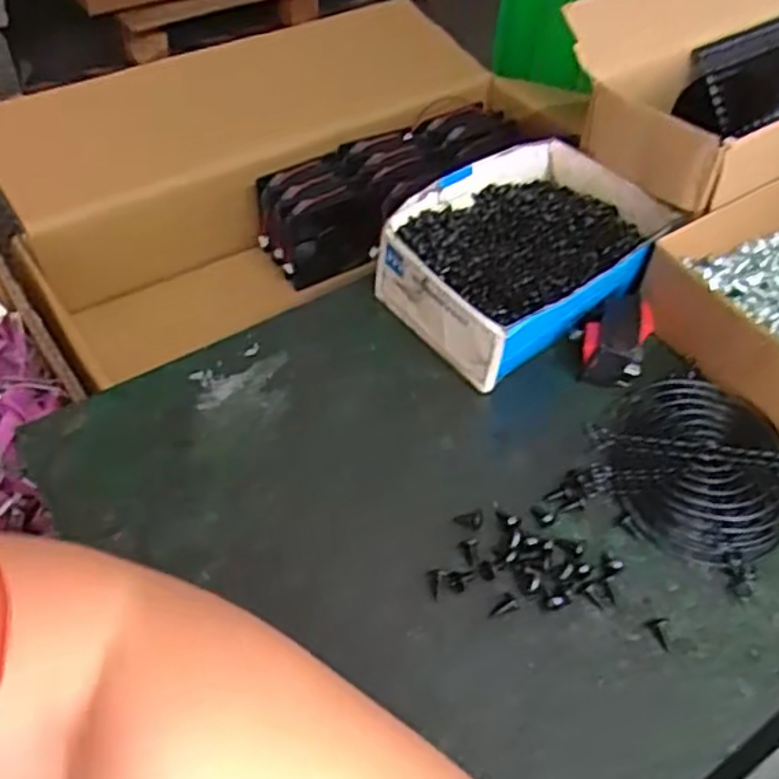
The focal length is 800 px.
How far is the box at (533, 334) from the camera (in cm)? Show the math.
Edges: (410, 329), (617, 174)
Actual size ≈ 15.8 cm
Apparent size = √((617 − 410)² + (329 − 174)²) = 259 px
Distance from the camera = focal length × actual size ÷ apparent size = 800 × 15.8 ÷ 259 = 48.8 cm
